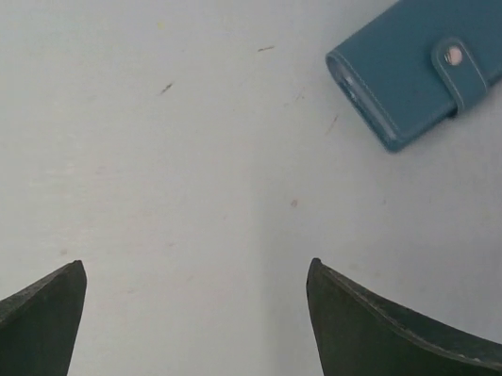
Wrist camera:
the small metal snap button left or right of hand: Right.
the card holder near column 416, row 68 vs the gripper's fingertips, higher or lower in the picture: Higher.
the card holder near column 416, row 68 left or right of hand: Right.
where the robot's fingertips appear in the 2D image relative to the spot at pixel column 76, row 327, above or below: Above.
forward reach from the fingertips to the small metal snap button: 14.7 cm.
